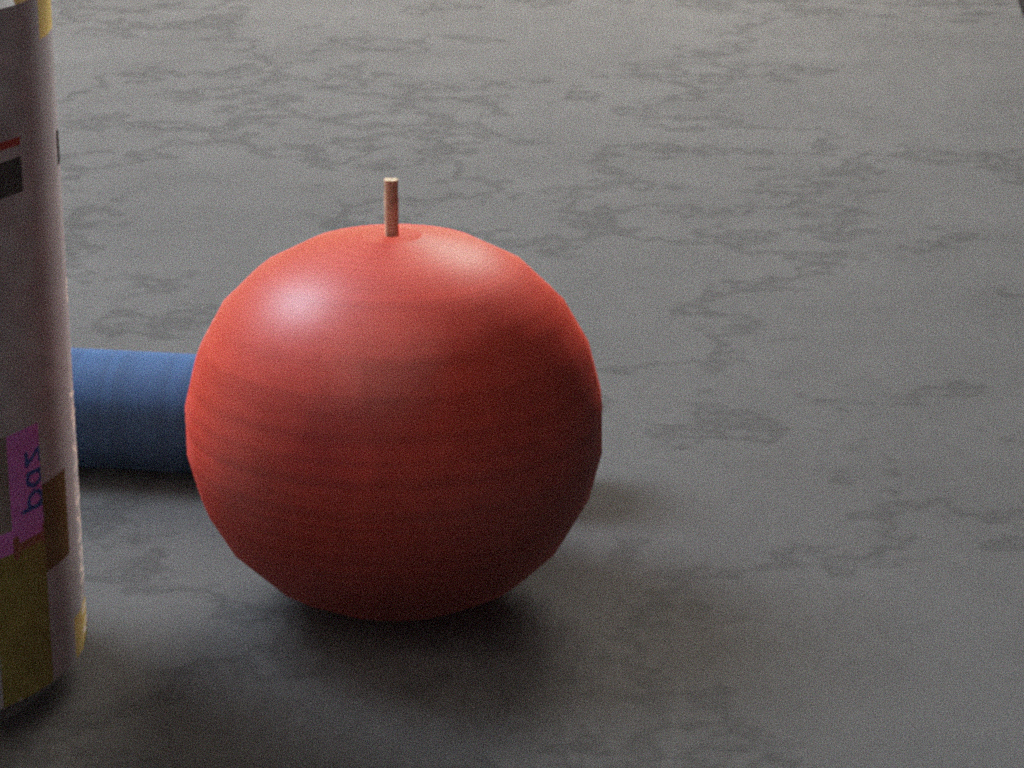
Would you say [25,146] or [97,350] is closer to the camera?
[25,146]

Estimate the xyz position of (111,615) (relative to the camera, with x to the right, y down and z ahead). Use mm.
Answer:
(-73, 42, 485)

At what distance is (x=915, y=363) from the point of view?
62.6cm

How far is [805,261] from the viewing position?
0.71 m

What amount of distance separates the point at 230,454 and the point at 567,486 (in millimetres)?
59

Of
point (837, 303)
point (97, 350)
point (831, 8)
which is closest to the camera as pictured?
point (97, 350)

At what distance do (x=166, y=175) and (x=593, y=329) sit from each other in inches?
8.01

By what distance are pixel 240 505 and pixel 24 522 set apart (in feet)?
0.14

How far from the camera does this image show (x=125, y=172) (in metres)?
0.81

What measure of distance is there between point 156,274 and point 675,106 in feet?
0.83

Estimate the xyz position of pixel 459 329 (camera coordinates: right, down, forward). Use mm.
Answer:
(-9, -9, 450)

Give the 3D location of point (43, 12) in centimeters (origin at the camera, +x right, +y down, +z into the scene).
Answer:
(-7.4, -5.9, 42.0)

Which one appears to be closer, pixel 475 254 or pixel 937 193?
pixel 475 254

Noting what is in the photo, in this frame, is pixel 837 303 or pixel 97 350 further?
pixel 837 303

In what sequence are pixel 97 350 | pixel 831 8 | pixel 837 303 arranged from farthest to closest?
pixel 831 8, pixel 837 303, pixel 97 350

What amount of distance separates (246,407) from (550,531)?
0.06 meters

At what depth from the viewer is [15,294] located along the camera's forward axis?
16.50 inches

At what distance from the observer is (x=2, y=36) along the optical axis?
40.7cm

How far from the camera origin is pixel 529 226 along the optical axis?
2.451 ft

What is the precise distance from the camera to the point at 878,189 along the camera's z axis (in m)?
0.79

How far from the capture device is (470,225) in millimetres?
748

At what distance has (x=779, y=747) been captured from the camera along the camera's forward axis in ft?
1.42

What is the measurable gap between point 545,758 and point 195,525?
0.12 meters
